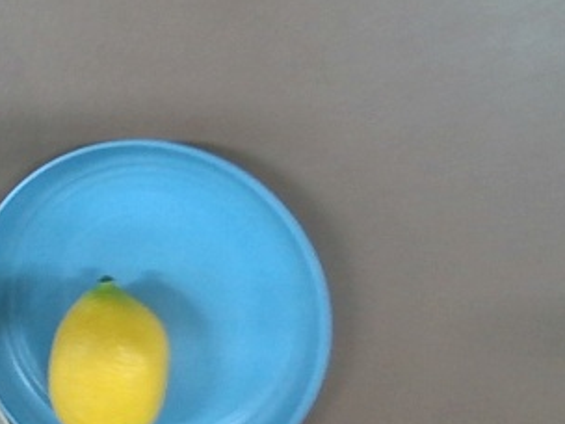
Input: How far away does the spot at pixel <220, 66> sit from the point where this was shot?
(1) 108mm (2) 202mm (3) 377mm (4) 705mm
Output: 3
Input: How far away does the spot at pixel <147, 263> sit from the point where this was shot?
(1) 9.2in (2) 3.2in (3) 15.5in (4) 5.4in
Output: 3
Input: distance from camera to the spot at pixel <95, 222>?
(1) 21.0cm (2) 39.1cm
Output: 2
